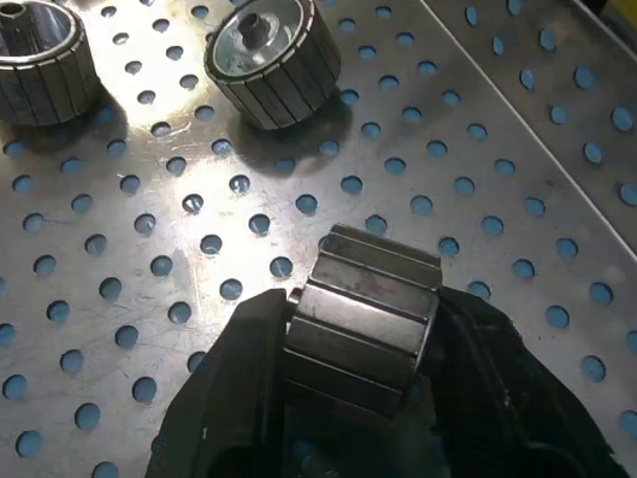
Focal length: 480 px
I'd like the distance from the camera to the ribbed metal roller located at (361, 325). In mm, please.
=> Around 89mm
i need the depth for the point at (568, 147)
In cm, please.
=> Around 13.7cm
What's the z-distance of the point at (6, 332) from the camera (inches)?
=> Around 4.7in
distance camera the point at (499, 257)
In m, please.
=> Around 0.123m
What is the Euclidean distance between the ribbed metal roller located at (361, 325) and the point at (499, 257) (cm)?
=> Around 5.3cm
